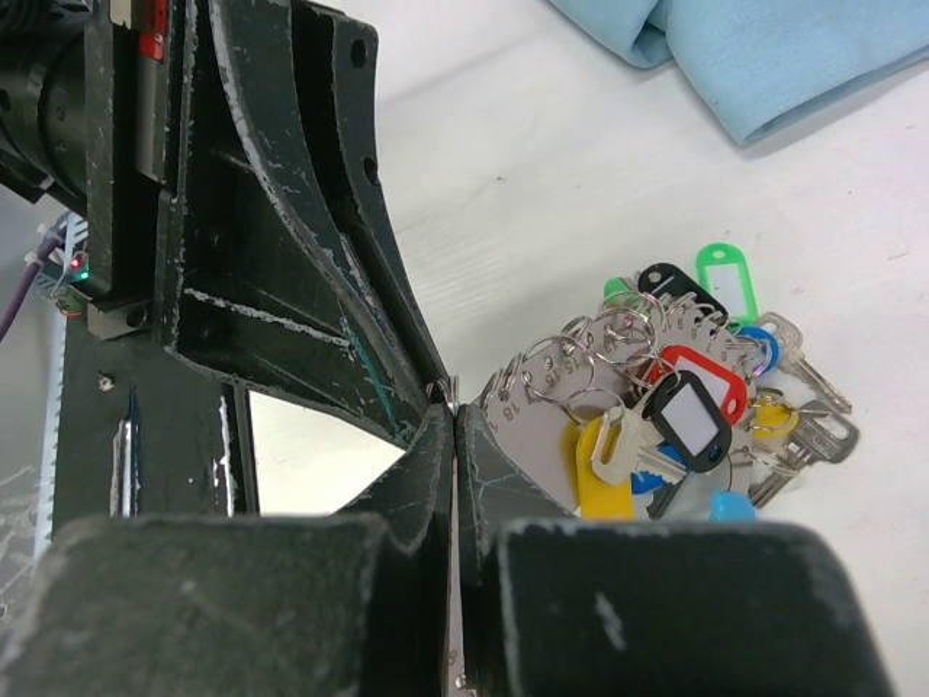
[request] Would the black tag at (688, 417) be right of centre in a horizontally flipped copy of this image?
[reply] no
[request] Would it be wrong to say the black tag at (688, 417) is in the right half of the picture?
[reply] no
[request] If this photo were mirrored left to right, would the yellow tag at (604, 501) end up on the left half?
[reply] yes
